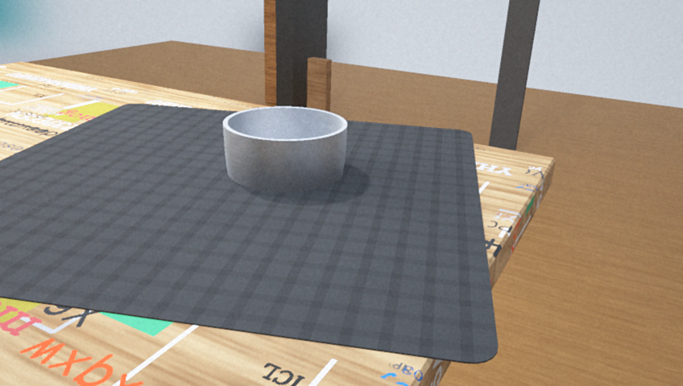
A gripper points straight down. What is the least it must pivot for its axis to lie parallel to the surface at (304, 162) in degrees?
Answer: 2°
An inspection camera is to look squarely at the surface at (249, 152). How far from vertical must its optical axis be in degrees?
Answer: 89°
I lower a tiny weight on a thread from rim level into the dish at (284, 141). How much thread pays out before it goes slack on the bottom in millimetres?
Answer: 38 mm
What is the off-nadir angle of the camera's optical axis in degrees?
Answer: 67°
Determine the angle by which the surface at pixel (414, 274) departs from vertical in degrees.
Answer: 90°
